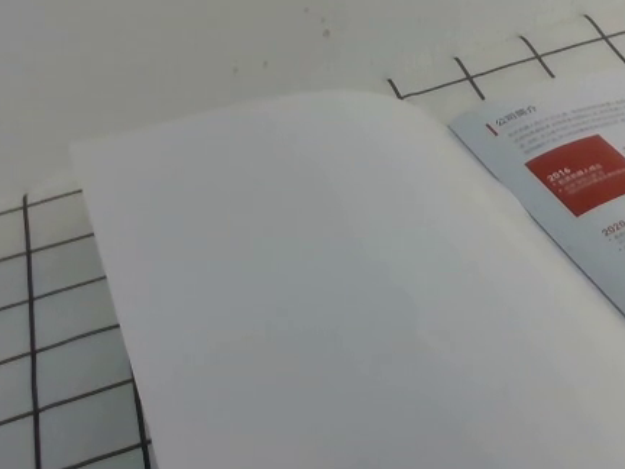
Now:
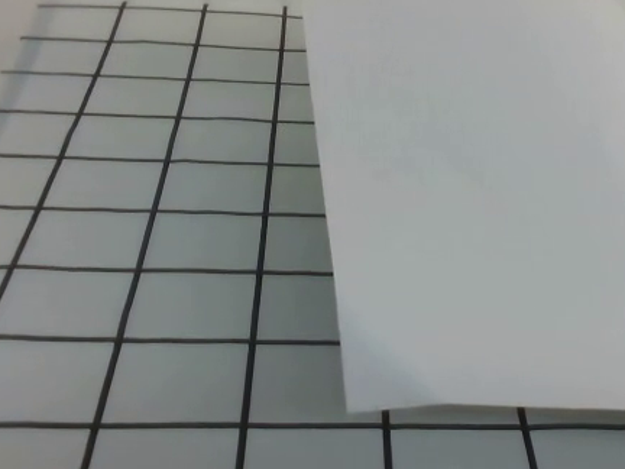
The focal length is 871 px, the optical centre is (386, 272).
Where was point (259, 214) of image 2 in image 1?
[138, 446]
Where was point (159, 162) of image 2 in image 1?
[28, 416]
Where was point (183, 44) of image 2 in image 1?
[15, 255]
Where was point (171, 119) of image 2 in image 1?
[27, 356]
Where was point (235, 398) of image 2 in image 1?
out of view
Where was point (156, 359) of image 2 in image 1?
out of view
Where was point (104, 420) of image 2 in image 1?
out of view
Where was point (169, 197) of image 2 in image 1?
[49, 456]
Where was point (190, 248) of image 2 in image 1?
out of view
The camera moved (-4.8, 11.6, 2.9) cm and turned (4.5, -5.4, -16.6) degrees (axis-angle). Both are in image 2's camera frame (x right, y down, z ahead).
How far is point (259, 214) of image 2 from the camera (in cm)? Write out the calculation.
Same point in image 1: (138, 446)
Lens distortion: small
With the camera's turn undone = (138, 446) rotated by (-4.5, 5.4, 16.6) degrees = (172, 446)
Shift in y = 446 - 214 = 232 px
Pixels from centre = 446 - 272 = 174 px
Depth = (focal length × move down - pixels from centre × move ahead) / shift = (871 × 11.6 - 174 × 2.9) / 232 = (10103.6 - 504.6) / 232 = 9599 / 232 = 41.4 cm
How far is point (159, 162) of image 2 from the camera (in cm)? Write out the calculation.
Same point in image 1: (28, 416)
Lens distortion: small
With the camera's turn undone = (28, 416) rotated by (-4.5, 5.4, 16.6) degrees = (81, 385)
Shift in y = 385 - 162 = 223 px
Pixels from centre = 385 - 272 = 113 px
Depth = (focal length × move down - pixels from centre × move ahead) / shift = (871 × 11.6 - 113 × 2.9) / 223 = (10103.6 - 327.7) / 223 = 9775.9 / 223 = 43.8 cm
